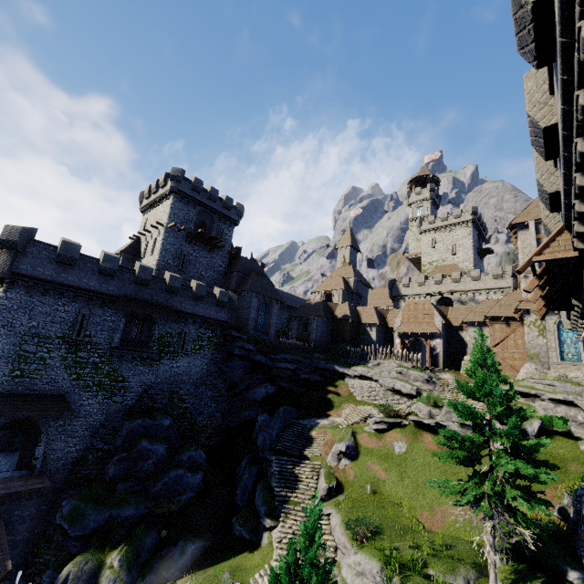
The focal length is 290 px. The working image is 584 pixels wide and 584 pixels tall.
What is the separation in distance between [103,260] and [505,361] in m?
40.1

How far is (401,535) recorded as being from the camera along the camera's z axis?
53.0ft

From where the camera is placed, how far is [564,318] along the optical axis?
16.4 m

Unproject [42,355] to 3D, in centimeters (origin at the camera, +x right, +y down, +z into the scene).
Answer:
(-1923, 489, 2250)

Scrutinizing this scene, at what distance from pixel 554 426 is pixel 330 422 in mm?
17859

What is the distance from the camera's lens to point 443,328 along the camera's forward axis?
3822cm

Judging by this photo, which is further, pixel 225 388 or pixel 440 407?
pixel 225 388

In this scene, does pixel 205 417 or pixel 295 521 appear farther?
pixel 205 417

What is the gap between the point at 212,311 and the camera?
33406 mm

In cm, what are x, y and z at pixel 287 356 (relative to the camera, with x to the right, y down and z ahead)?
(-52, 809, 3672)

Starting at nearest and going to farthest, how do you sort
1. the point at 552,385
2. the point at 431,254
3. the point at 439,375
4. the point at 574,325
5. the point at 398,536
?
1. the point at 574,325
2. the point at 398,536
3. the point at 552,385
4. the point at 439,375
5. the point at 431,254

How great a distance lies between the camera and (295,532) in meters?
19.0

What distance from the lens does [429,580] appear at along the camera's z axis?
1227cm

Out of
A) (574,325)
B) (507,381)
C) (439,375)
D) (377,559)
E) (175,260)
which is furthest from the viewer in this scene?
(175,260)

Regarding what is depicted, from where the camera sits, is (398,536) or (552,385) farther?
(552,385)

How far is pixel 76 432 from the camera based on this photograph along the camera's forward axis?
77.6ft

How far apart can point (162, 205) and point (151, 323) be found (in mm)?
17920

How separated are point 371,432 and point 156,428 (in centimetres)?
1908

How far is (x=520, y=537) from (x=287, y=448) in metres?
17.4

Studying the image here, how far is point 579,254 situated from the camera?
809 centimetres

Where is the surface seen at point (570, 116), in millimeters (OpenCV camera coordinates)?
(4341, -2735, 4547)

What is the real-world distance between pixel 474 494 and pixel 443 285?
47.1 m

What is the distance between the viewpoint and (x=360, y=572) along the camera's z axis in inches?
537
